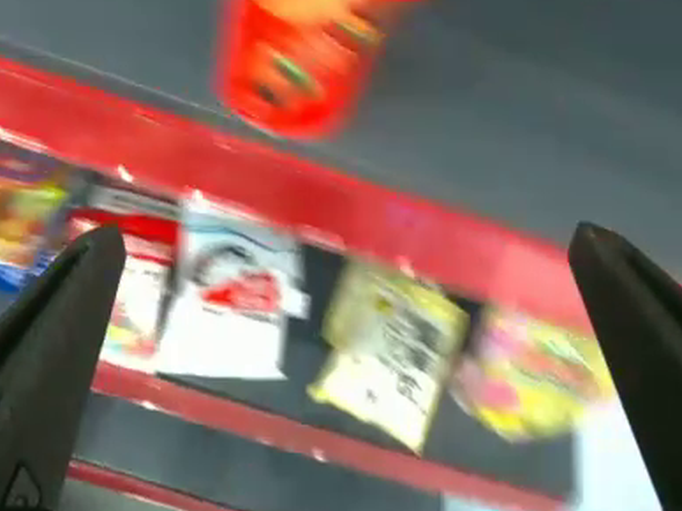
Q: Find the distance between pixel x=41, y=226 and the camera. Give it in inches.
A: Approximately 25.2 inches
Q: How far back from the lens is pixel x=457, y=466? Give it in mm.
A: Approximately 670 millimeters
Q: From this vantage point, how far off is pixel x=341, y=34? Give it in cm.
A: Approximately 23.4 centimeters
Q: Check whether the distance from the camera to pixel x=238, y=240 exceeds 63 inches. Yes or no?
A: No
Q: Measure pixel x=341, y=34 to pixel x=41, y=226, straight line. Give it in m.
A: Approximately 0.533 meters
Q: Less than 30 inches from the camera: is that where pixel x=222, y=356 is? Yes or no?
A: Yes
